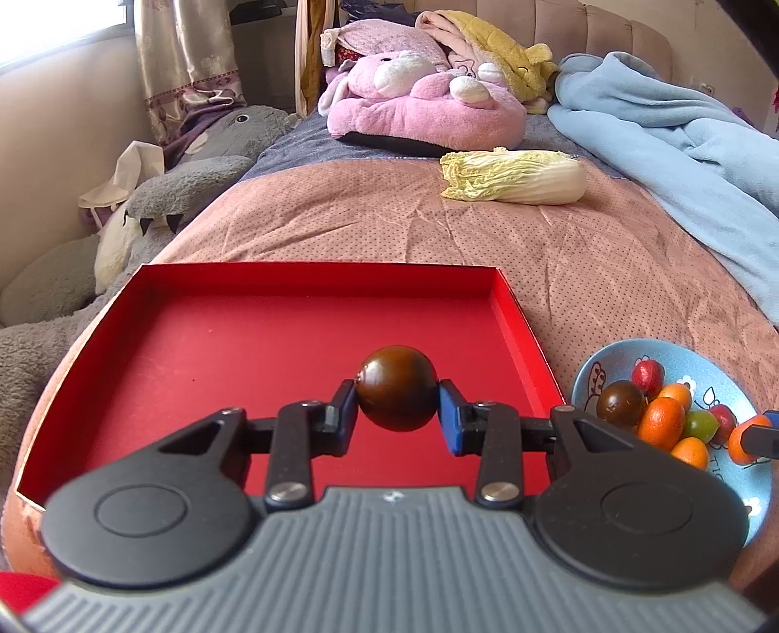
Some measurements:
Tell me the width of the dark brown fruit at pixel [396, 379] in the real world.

roughly 3.2 centimeters

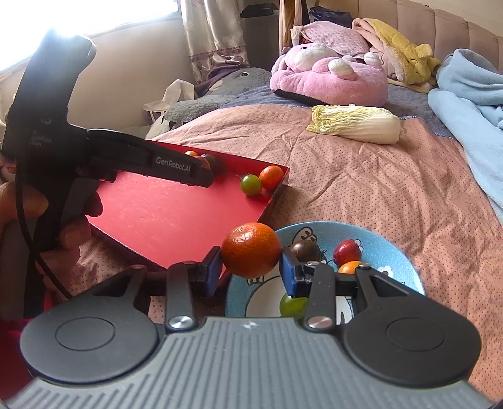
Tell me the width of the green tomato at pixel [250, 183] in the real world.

roughly 3.1 centimeters

